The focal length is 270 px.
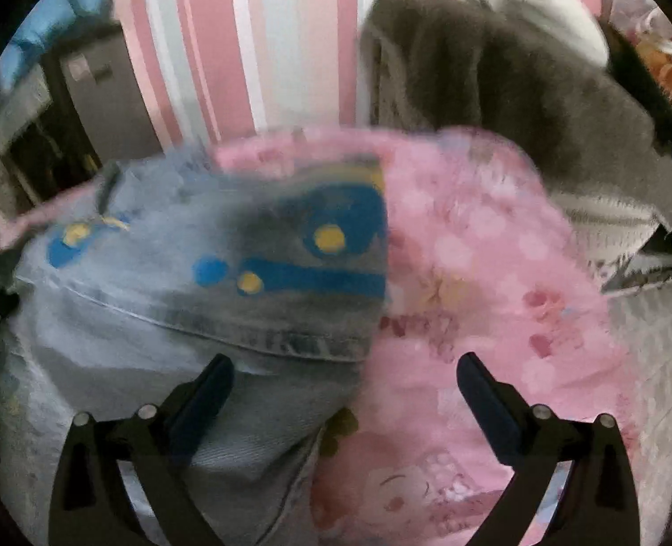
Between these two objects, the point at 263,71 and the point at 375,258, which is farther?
the point at 263,71

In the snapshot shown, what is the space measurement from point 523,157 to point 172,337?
345 mm

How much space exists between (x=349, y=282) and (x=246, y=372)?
0.059m

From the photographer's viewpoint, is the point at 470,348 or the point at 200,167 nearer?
the point at 470,348

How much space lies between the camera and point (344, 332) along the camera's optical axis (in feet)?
0.350

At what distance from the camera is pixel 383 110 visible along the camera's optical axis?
0.524 meters

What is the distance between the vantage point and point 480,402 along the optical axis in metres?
0.079

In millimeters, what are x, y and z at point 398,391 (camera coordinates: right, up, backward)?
(28, -54, -115)

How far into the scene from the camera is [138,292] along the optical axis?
0.135 metres

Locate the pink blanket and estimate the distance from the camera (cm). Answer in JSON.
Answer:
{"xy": [477, 271], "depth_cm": 15.0}

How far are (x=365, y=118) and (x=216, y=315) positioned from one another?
0.712m

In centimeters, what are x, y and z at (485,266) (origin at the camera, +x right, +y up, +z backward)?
(9.3, 0.4, -15.2)

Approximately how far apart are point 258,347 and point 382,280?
2.37 inches

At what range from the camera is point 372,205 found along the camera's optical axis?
0.116 meters

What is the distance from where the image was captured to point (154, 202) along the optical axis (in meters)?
0.174

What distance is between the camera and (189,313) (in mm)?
128

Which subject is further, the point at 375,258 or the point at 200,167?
the point at 200,167

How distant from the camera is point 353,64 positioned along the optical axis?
0.530m
